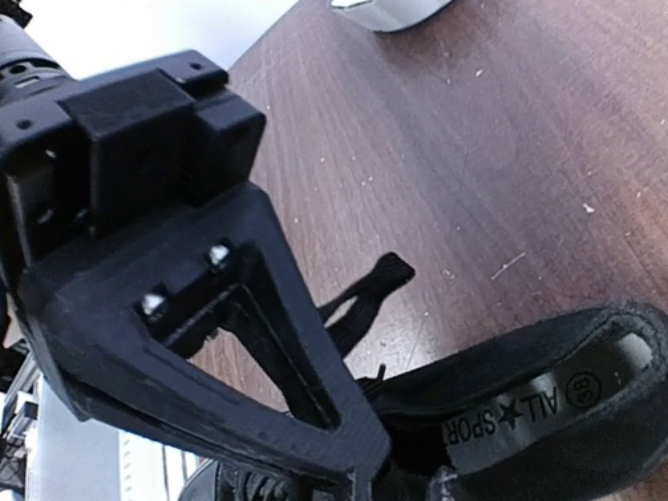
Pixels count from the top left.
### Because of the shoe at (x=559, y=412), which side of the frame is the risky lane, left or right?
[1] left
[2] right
2

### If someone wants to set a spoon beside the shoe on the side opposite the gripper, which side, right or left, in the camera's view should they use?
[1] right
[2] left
1

